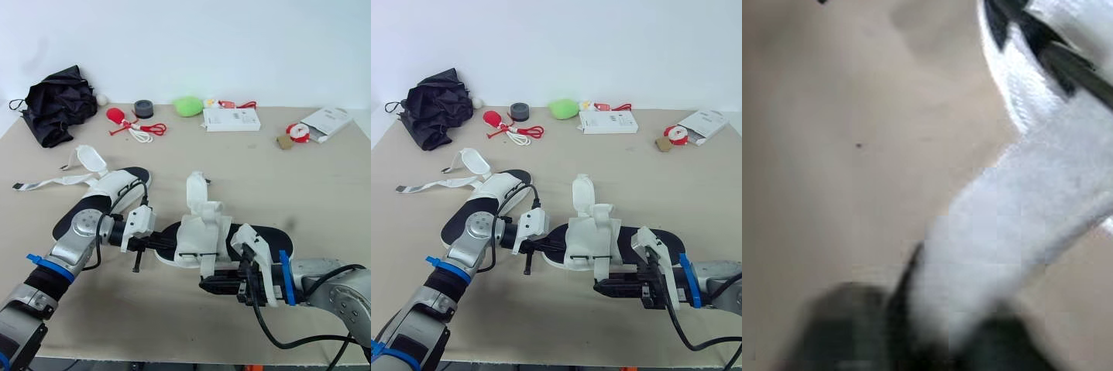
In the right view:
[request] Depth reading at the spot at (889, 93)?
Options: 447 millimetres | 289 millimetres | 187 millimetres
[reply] 187 millimetres
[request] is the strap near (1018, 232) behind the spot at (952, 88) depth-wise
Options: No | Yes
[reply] No
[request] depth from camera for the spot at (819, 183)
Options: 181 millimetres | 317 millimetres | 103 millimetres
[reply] 181 millimetres
